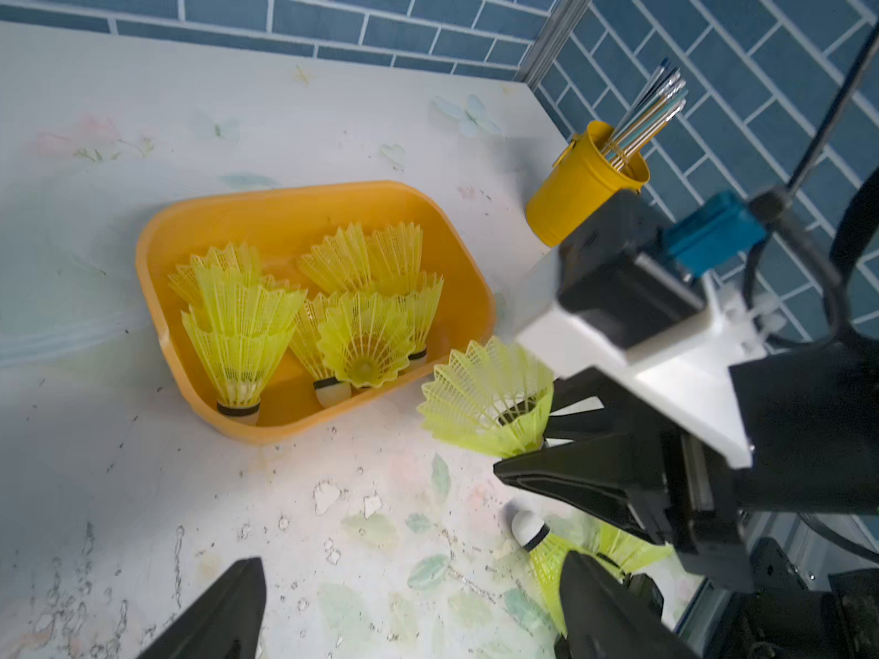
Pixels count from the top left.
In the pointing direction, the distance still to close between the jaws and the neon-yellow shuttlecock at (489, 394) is 101 millimetres.
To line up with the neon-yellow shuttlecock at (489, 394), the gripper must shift right.
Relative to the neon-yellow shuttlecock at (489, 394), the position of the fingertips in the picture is lower.
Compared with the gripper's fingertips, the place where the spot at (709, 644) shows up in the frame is lower.
